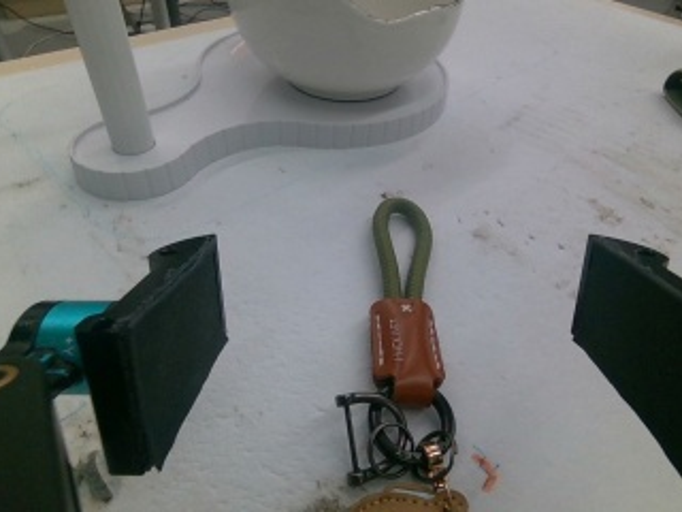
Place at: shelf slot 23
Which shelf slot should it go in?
Slot 23.
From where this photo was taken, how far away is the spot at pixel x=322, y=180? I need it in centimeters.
24.6 cm
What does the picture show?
A keychain with a cord loop and a leather piece lies on a white surface between two dark gripper jaws, with a bowl on a stand behind it.
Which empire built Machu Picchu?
Machu Picchu was built by the Inca Empire.
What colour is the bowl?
The bowl is white.
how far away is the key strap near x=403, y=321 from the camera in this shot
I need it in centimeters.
16.7 cm
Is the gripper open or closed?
It's open.
